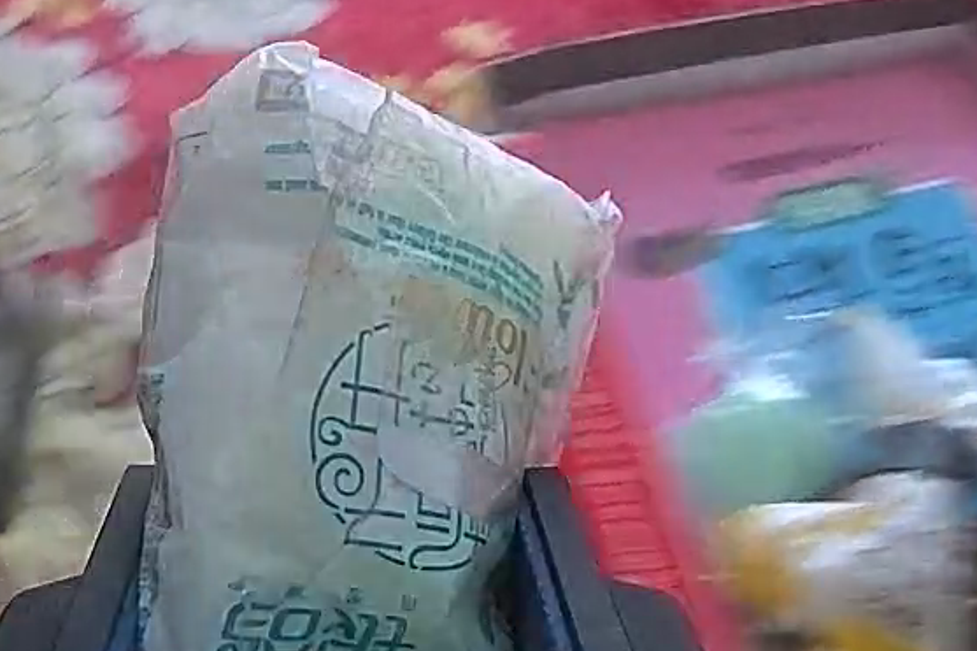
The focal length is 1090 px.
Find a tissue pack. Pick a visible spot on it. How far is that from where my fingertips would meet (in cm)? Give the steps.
Where the fingertips would meet: pixel (363, 517), depth ~ 12.9 cm
Tissue pack: pixel (358, 416), depth ~ 9.9 cm
Forward = object depth - fingertip depth = 9.9 - 12.9 = -3.0 cm
Right of the fingertips ~ -0.1 cm
Down from the fingertips ~ -1.8 cm
Total distance = sqrt(forward**2 + right**2 + down**2) = sqrt((-3.0)**2 + (-0.1)**2 + (-1.8)**2) = 3.5 cm
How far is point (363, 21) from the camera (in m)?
0.446
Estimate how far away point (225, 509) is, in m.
0.096
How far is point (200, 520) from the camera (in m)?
0.096
